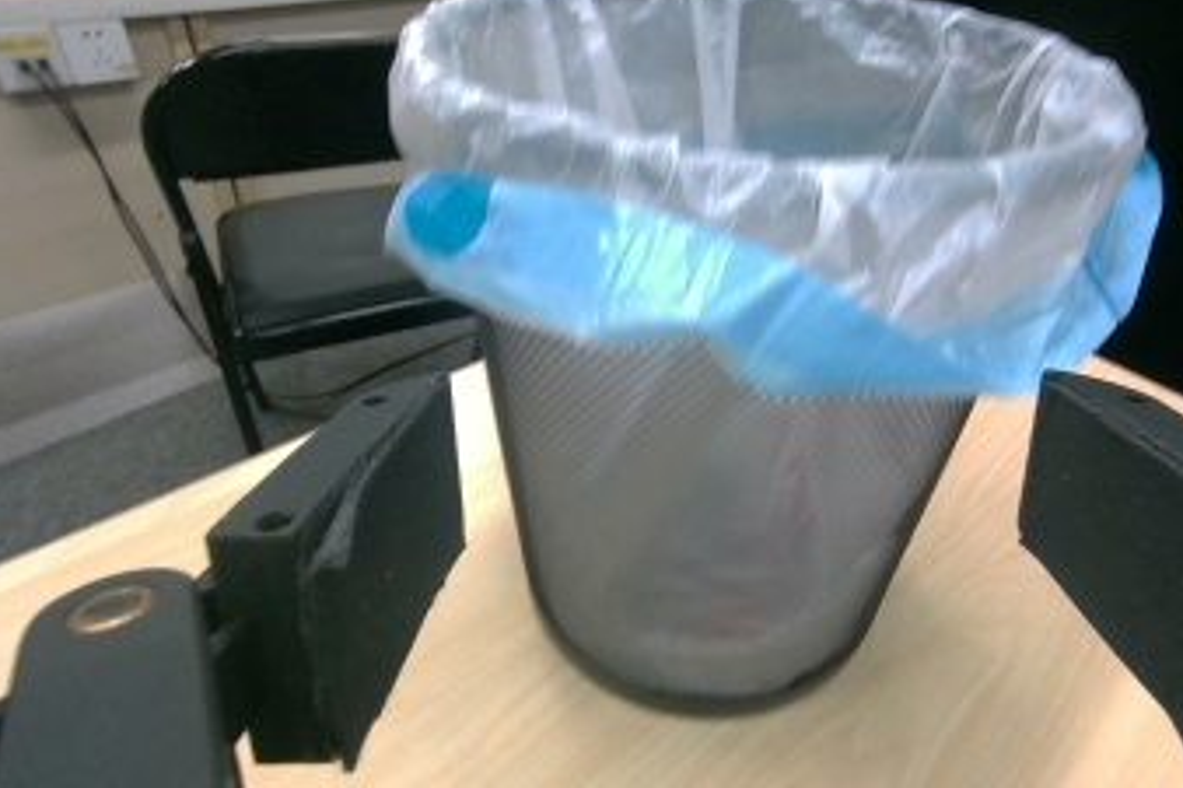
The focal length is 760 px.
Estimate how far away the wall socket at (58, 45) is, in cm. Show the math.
Actual size ≈ 7.7 cm
Opposite edges: (56, 26), (62, 81)
Size in pixels = √((62 - 56)² + (81 - 26)²) = 55 px
Depth = focal length · actual size / size in pixels = 760 · 7.7 / 55 = 106.4 cm
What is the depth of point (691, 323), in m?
0.154
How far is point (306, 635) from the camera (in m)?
0.065
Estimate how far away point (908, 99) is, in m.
0.337
